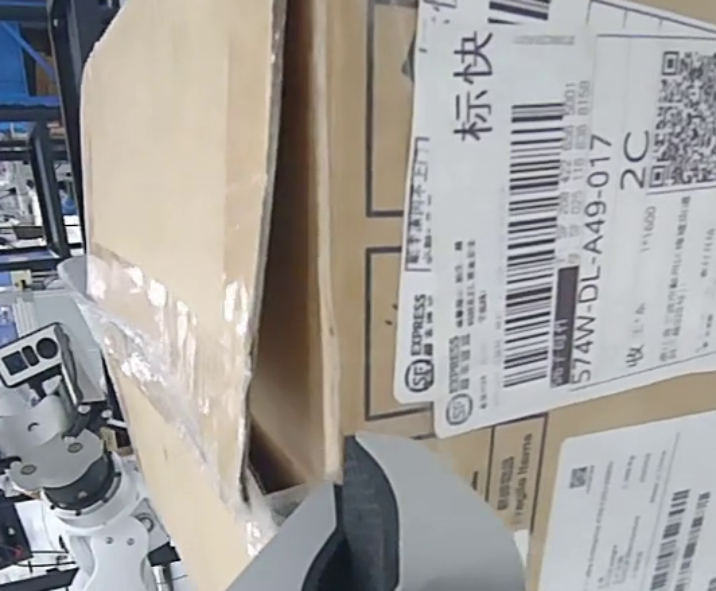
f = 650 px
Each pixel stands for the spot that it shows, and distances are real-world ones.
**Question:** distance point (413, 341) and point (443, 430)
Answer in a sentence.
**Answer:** The estimated distance from point (443, 430) to point (413, 341) is 0.9 in.

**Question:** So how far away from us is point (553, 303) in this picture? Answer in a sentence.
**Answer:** The estimated depth of point (553, 303) from the camera is 5.7 in.

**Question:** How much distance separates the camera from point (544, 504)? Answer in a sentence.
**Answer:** Point (544, 504) lies at roughly 6.1 in from the camera.

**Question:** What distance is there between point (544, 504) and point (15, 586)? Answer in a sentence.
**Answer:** Between point (544, 504) and point (15, 586), the distance is 38.0 in.

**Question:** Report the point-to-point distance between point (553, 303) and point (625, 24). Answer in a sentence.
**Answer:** Point (553, 303) and point (625, 24) are 2.2 in apart.

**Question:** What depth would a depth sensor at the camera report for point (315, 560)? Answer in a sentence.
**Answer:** Point (315, 560) lies at roughly 3.8 in from the camera.

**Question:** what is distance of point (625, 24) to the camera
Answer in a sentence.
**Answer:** The camera sees point (625, 24) at a depth of 5.5 in.

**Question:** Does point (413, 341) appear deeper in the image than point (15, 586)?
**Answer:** Nope

